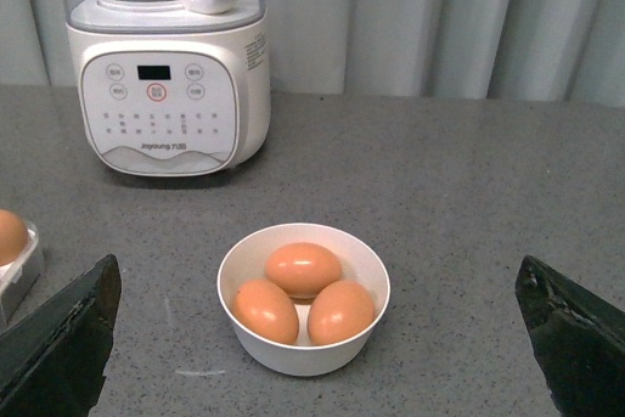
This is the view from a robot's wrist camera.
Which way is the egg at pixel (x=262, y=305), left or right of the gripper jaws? Left.
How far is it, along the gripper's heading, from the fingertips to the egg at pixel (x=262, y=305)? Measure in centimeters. 15.3 centimeters.
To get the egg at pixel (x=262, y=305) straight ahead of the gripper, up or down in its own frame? Down.
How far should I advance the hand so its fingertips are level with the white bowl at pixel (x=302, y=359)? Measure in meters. 0.123 meters.
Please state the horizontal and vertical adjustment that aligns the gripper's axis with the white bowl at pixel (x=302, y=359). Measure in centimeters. 1.2 centimeters to the right, 18.9 centimeters down.
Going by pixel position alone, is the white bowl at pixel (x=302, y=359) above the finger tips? No.
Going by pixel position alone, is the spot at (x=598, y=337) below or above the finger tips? Below.
